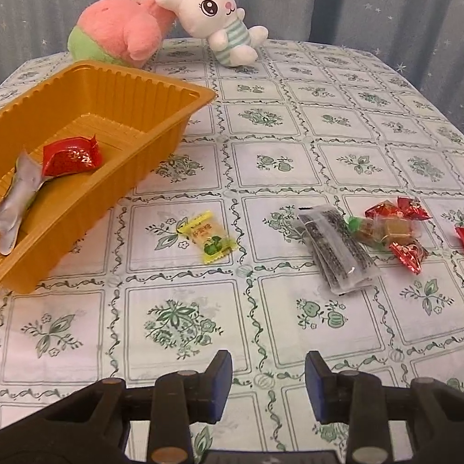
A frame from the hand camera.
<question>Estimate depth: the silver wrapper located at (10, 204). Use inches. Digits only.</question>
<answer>9.4</answer>
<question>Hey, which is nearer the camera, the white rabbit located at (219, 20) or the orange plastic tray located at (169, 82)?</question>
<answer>orange plastic tray</answer>
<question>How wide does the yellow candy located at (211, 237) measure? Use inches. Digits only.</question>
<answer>1.1</answer>
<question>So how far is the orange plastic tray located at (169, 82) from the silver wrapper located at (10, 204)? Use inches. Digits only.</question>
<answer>7.7</answer>
